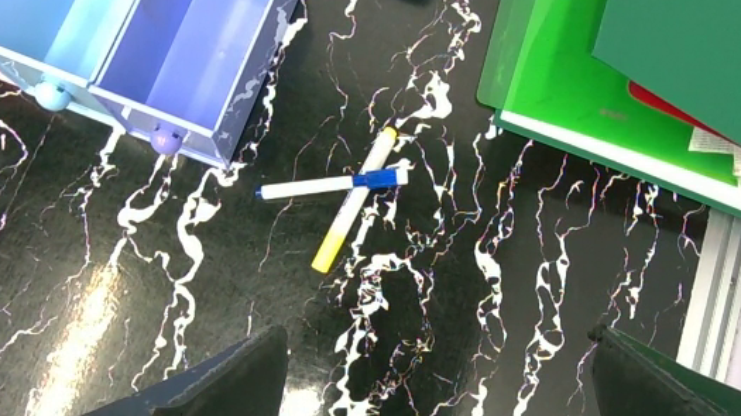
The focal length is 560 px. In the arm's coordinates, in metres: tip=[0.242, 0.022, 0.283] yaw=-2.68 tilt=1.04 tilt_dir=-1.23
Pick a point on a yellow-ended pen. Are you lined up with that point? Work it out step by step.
Yellow-ended pen: at (384, 144)
Spot straight below the gripper: (368, 351)
Error right in the picture ~ 0.009 m
Error up in the picture ~ 0.159 m
Picture right, in the arm's axes = (cos(yaw), sin(yaw)) = (cos(-2.68), sin(-2.68)) = (-0.895, -0.445)
Picture up, in the arm's axes = (-sin(yaw), cos(yaw)) = (0.445, -0.895)
Move = error right * picture right + error up * picture up = 0.009 * (-0.895, -0.445) + 0.159 * (0.445, -0.895) = (0.063, -0.146) m
Target = tip + move = (0.242, 0.022) + (0.063, -0.146) = (0.305, -0.124) m
Length of the move = sqrt(0.063**2 + (-0.146)**2) = 0.159 m
Lined up (within 0.02 m)? 0.159 >= 0.02, so no
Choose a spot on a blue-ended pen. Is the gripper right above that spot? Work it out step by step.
Blue-ended pen: at (377, 179)
Spot straight below the gripper: (368, 351)
Error right in the picture ~ 0.003 m
Error up in the picture ~ 0.125 m
Picture right, in the arm's axes = (cos(yaw), sin(yaw)) = (cos(-2.68), sin(-2.68)) = (-0.895, -0.445)
Picture up, in the arm's axes = (-sin(yaw), cos(yaw)) = (0.445, -0.895)
Move = error right * picture right + error up * picture up = 0.003 * (-0.895, -0.445) + 0.125 * (0.445, -0.895) = (0.053, -0.113) m
Target = tip + move = (0.242, 0.022) + (0.053, -0.113) = (0.295, -0.091) m
Length of the move = sqrt(0.053**2 + (-0.113)**2) = 0.125 m
Lined up (within 0.02 m)? 0.125 >= 0.02, so no
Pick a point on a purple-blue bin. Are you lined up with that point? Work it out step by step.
Purple-blue bin: at (199, 41)
Spot straight below the gripper: (368, 351)
Error right in the picture ~ -0.131 m
Error up in the picture ~ 0.230 m
Picture right, in the arm's axes = (cos(yaw), sin(yaw)) = (cos(-2.68), sin(-2.68)) = (-0.895, -0.445)
Picture up, in the arm's axes = (-sin(yaw), cos(yaw)) = (0.445, -0.895)
Move = error right * picture right + error up * picture up = -0.131 * (-0.895, -0.445) + 0.230 * (0.445, -0.895) = (0.220, -0.148) m
Target = tip + move = (0.242, 0.022) + (0.220, -0.148) = (0.462, -0.126) m
Length of the move = sqrt(0.220**2 + (-0.148)**2) = 0.265 m
Lined up (within 0.02 m)? 0.265 >= 0.02, so no
